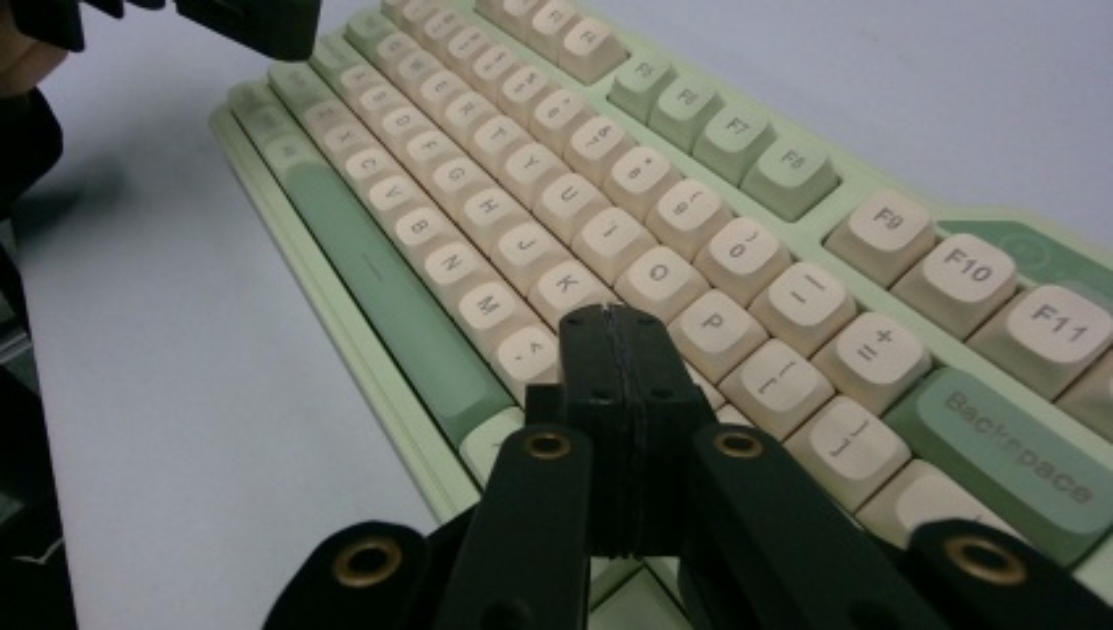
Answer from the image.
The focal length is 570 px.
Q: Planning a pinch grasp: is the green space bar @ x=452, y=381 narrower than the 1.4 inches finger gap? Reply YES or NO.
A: YES.
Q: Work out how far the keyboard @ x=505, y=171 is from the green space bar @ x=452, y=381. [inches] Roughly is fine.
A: 3 inches.
